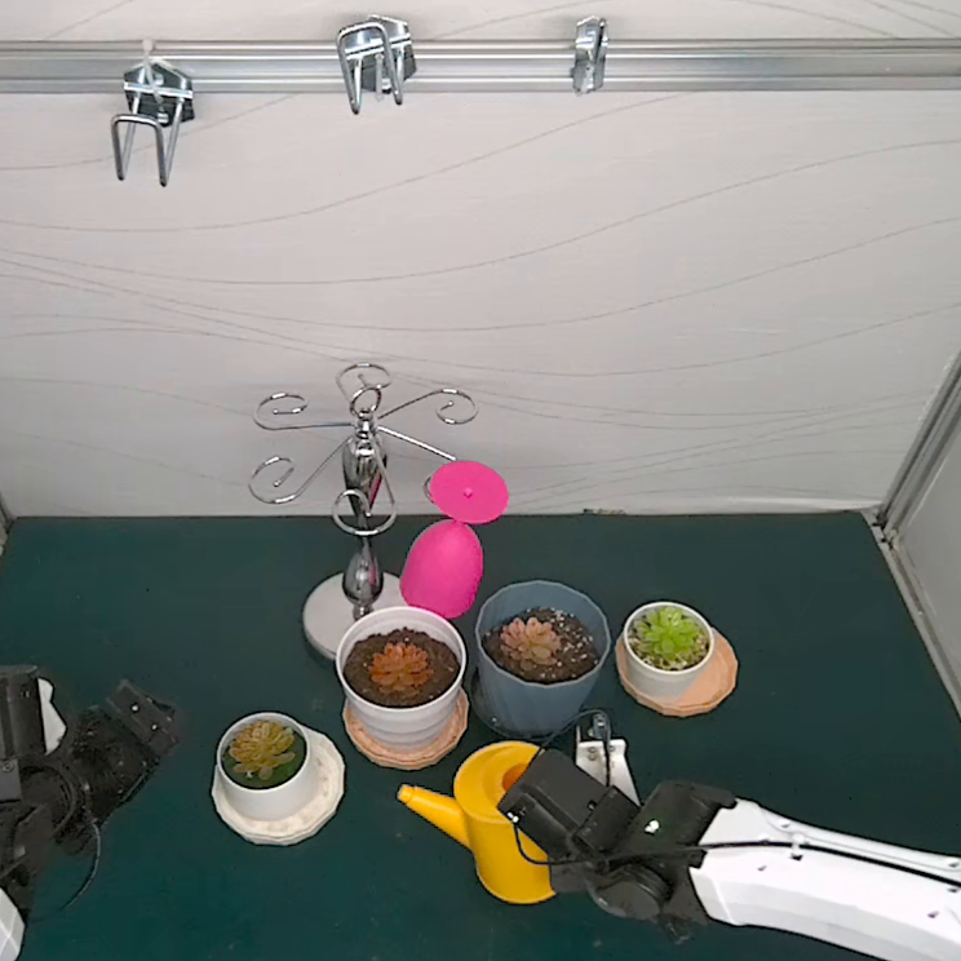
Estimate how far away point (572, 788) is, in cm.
66.9
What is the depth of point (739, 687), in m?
1.06
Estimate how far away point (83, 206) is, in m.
0.95
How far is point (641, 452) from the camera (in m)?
1.21
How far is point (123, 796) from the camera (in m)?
0.70
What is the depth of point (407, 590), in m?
1.00
